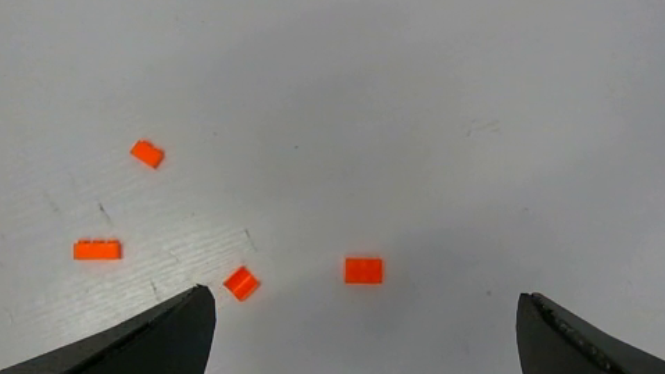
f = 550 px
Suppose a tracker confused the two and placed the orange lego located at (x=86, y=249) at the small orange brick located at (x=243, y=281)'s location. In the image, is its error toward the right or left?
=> right
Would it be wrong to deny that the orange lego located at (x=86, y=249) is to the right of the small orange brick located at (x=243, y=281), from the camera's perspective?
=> no
